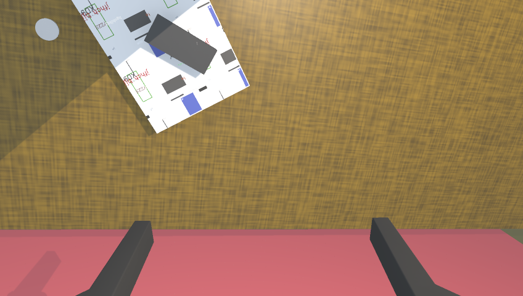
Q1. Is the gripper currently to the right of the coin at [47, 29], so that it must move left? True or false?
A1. True.

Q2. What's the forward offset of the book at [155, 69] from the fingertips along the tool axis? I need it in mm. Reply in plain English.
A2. The remaining forward travel before the fingers are even with the book at [155, 69] is 269 mm.

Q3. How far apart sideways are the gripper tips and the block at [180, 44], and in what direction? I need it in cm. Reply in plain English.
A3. Compared with the fingertips, the block at [180, 44] sits off to the side by 8.1 cm left.

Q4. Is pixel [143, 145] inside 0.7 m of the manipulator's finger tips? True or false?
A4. True.

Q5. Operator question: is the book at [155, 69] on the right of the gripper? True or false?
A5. False.

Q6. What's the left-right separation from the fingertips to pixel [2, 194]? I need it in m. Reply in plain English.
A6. The off-center distance of pixel [2, 194] from the gripper centerline is 0.306 m left.

